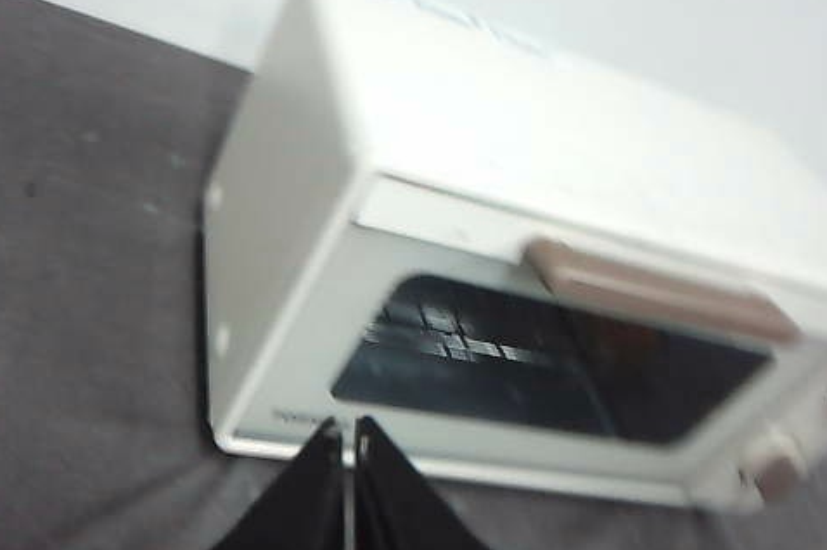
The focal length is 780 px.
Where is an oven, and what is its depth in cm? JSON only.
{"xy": [528, 287], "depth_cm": 33.6}
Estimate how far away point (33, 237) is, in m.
0.471
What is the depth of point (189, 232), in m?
0.538
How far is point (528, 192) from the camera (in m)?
0.306
